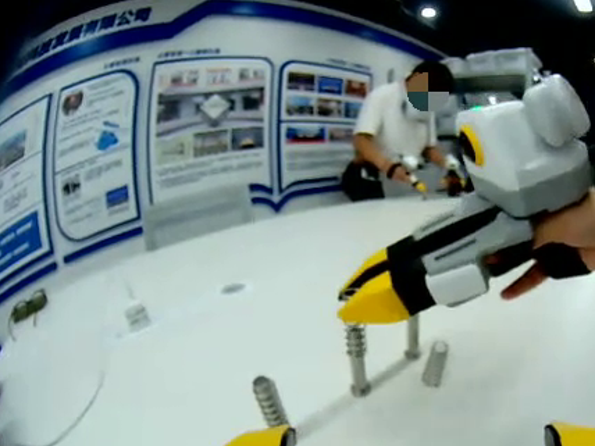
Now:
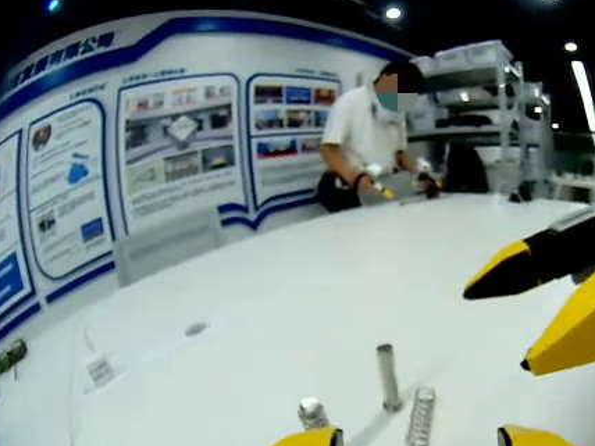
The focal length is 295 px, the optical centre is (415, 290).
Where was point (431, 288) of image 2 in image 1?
hidden
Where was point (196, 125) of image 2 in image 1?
[228, 105]
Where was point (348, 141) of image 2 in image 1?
[380, 133]
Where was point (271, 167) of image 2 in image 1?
[299, 152]
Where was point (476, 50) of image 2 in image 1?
[506, 56]
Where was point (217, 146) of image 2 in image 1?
[247, 127]
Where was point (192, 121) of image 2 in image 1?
[224, 101]
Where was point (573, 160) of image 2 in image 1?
[594, 173]
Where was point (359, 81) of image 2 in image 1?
[391, 77]
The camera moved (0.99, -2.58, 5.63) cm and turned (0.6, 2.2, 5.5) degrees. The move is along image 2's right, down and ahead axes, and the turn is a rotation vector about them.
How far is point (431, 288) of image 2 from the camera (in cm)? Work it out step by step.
In image 1: hidden, so can't triangulate
Depth ≈ 43.2 cm
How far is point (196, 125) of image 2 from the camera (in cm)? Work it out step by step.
In image 1: (228, 105)
Lens distortion: too large to triangulate
Depth ≈ 136.4 cm
